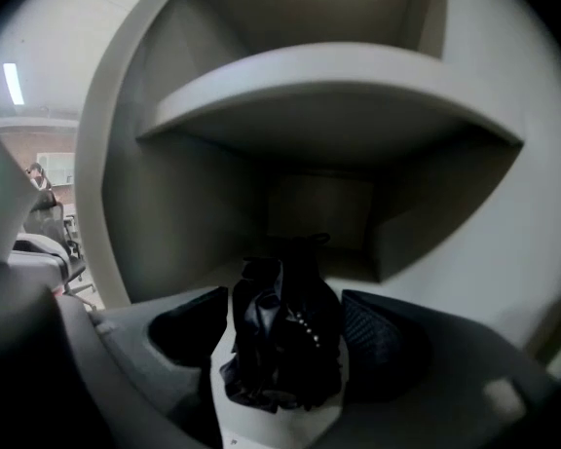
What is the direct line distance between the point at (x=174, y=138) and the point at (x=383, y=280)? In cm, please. roughly 36.1cm
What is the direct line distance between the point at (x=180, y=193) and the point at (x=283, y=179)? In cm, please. roughly 31.5cm
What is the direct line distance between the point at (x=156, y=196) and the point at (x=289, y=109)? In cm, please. roughly 13.0cm
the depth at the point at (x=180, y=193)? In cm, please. roughly 13.8cm
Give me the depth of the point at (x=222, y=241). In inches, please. roughly 9.4in
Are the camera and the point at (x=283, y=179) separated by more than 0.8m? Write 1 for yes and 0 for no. 0
